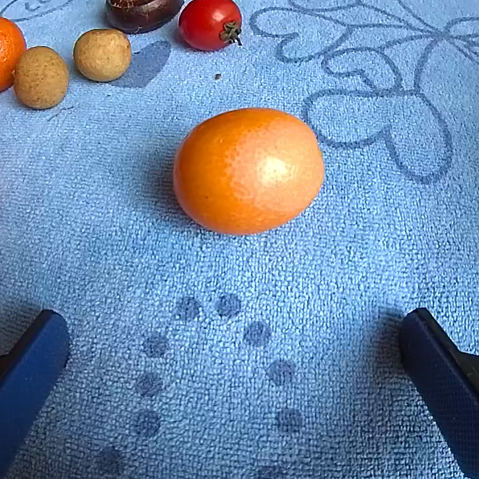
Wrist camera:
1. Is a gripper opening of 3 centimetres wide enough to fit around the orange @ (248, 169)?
no
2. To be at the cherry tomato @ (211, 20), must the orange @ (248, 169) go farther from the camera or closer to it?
farther
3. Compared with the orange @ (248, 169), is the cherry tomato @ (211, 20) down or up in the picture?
up
